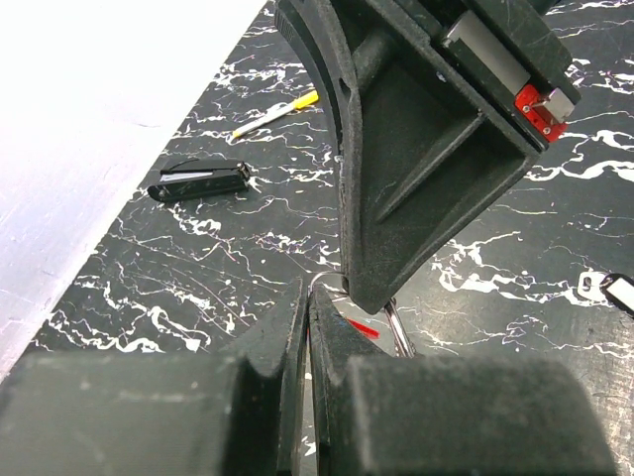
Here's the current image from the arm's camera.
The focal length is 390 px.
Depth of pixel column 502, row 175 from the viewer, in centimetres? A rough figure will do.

Roughly 13 cm.

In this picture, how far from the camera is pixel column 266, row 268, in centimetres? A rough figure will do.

Roughly 45 cm.

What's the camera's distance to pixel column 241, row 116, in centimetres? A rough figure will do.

Maybe 62 cm.

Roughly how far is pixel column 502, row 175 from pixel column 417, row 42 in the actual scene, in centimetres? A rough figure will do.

Around 5 cm, point to point.

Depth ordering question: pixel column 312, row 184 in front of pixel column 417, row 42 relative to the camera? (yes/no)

No

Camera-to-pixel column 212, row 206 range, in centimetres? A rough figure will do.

Close to 53 cm.

